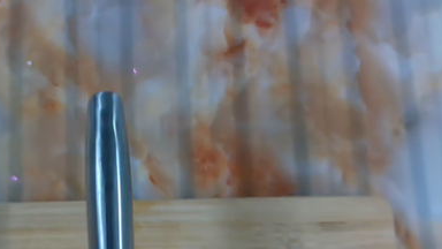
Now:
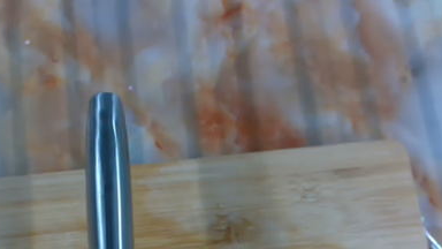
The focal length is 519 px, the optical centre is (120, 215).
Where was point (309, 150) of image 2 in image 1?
[297, 200]
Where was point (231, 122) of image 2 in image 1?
[225, 162]
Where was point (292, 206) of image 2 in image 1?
out of view
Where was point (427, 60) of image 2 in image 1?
[422, 115]
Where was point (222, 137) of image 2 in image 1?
[215, 177]
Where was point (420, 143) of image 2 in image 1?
[406, 198]
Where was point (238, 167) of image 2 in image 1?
[228, 212]
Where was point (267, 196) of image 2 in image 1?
[253, 243]
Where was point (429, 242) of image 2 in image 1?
out of view
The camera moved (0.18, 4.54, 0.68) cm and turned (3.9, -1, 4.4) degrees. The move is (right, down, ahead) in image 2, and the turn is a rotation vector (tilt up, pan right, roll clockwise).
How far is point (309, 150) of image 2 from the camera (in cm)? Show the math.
Same point in image 1: (297, 200)
Lens distortion: small
With the camera's turn undone = (297, 200) rotated by (-3.9, 1, -4.4) degrees = (307, 221)
Shift in y = 221 − 150 = 71 px
Pixels from centre = 221 − 215 = 6 px
Depth = (focal length × move down − pixels from centre × move ahead) / shift = (519 × 4.54 − 6 × 0.68) / 71 = (2356.26 − 4.08) / 71 = 2352.18 / 71 = 33.1 cm
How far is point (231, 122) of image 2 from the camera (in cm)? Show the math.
Same point in image 1: (225, 162)
Lens distortion: small
With the camera's turn undone = (225, 162) rotated by (-3.9, 1, -4.4) degrees = (231, 189)
Shift in y = 189 − 122 = 67 px
Pixels from centre = 189 − 215 = -26 px
Depth = (focal length × move down − pixels from centre × move ahead) / shift = (519 × 4.54 − (-26) × 0.68) / 67 = (2356.26 − (-17.68)) / 67 = 2373.94 / 67 = 35.4 cm
